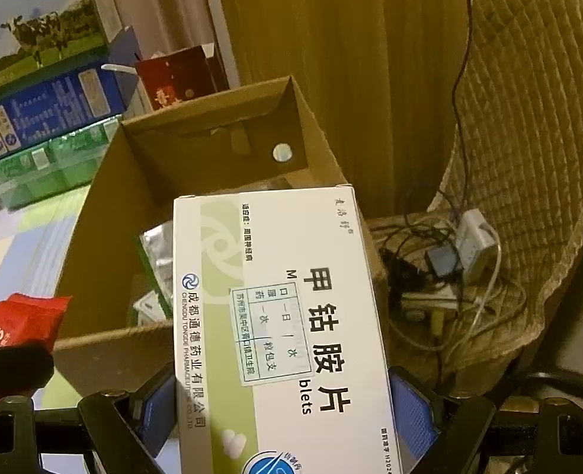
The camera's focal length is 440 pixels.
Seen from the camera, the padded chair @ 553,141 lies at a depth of 23.4 in.
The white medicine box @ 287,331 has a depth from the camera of 5.3 in.
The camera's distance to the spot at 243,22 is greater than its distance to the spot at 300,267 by 23.8 in.
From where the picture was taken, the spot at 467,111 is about 32.2 in away.
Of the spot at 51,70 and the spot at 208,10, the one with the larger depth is the spot at 208,10.
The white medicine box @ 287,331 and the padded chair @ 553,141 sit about 25.2 in from each other.
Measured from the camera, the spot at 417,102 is 36.6 in away.
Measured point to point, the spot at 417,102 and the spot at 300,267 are 34.9 in apart.
